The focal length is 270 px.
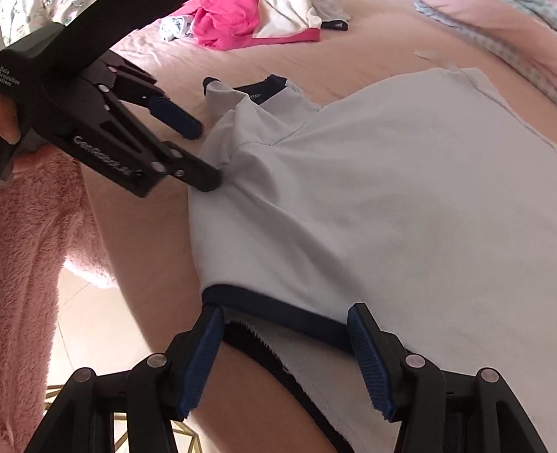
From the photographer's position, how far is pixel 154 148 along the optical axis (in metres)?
0.11

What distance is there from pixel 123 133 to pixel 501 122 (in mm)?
371

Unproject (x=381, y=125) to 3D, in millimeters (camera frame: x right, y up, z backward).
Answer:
(78, 78, -185)

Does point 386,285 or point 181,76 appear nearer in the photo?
point 386,285

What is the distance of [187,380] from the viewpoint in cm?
6.6

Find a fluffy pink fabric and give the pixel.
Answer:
(1, 284)

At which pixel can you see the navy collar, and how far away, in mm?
(279, 310), 113 mm

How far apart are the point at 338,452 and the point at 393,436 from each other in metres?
0.03

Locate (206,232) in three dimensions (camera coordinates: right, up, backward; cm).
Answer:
(-3.7, -0.3, -13.5)

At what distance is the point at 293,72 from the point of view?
0.913ft

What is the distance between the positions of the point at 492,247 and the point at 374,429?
13.3 centimetres

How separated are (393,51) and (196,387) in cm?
47.9

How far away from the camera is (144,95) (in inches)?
6.10

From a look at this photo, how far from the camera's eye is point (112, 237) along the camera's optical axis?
6.35 inches

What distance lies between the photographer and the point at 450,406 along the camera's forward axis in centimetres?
5.4

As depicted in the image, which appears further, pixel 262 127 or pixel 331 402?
pixel 262 127

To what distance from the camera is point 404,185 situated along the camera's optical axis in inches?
6.09

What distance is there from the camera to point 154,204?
0.564 feet

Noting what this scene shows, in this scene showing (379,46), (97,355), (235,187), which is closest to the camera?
(235,187)
